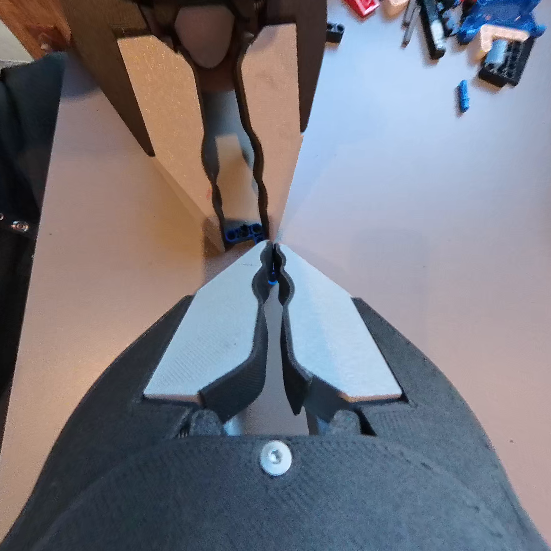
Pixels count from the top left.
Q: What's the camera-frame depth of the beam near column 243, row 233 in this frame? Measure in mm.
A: 164
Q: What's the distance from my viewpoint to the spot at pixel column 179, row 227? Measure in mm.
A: 169
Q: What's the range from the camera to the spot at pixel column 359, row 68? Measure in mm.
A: 200
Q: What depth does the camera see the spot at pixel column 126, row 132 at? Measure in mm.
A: 174
